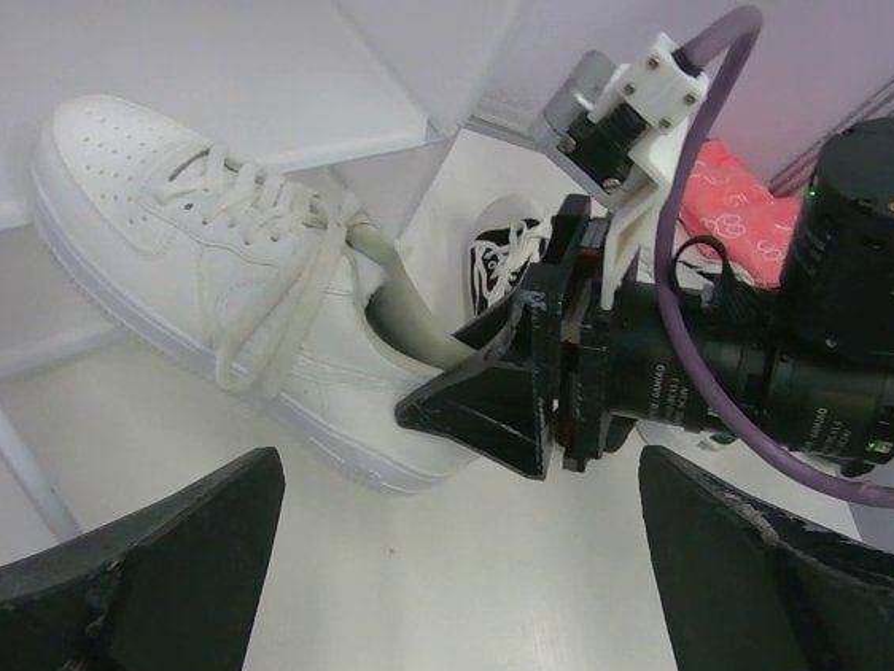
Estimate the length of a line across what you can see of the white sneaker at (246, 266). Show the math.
Real size ~ 20.7 cm
Edge pixels: (43, 131), (422, 383)
Size in pixels = sqrt((422 - 43)**2 + (383 - 131)**2) = 455 px
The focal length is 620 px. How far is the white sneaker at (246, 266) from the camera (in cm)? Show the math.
Distance from the camera = focal length * real size / size in pixels = 620 * 20.7 / 455 = 28.2 cm
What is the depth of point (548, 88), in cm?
82.5
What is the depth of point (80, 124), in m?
0.285
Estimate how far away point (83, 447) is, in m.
0.429
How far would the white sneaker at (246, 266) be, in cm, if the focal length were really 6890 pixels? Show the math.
Distance from the camera = focal length * real size / size in pixels = 6890 * 20.7 / 455 = 313.5 cm
